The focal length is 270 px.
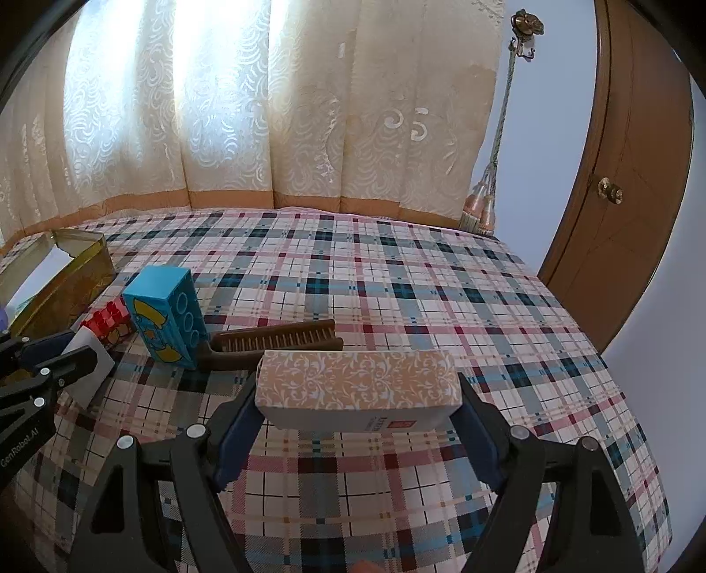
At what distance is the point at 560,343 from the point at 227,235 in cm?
41.6

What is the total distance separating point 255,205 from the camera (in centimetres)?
37.7

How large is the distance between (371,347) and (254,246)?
0.189 m

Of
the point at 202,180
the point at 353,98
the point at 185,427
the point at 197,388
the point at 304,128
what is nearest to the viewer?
the point at 185,427

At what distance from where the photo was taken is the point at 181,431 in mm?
123

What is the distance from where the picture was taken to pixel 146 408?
4.96 inches

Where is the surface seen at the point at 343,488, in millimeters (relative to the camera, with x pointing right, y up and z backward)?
(-7, -97, -118)

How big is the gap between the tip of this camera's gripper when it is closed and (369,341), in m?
0.079

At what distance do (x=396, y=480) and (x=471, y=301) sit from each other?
203 mm

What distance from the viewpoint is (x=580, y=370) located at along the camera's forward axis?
0.676 feet

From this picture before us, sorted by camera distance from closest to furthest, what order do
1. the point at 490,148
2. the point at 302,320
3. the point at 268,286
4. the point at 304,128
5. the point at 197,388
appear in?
the point at 197,388
the point at 302,320
the point at 268,286
the point at 304,128
the point at 490,148

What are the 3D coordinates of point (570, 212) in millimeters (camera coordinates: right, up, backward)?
(528, 224, -483)

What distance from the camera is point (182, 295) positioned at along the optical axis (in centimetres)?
13.7

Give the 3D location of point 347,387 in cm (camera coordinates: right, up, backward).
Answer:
(-0.3, -3.0, -9.3)

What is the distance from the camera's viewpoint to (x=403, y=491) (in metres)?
0.120

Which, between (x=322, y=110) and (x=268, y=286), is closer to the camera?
(x=268, y=286)

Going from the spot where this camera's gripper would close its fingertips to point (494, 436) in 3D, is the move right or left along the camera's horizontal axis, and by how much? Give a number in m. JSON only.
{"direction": "right", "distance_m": 0.040}

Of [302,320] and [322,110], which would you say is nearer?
[302,320]

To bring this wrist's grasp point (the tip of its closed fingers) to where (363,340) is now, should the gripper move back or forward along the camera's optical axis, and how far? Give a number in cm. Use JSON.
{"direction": "forward", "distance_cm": 7.7}

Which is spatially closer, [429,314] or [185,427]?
[185,427]

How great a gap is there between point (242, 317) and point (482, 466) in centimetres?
19.4

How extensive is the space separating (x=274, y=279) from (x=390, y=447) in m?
0.181

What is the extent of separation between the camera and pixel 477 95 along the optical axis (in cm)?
27.6

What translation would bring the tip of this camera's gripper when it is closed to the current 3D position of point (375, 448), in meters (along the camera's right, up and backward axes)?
(0.010, -0.047, -0.010)

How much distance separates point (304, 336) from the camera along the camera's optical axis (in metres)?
0.183

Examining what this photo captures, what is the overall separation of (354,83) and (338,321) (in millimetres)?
305

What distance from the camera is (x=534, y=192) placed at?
0.448 metres
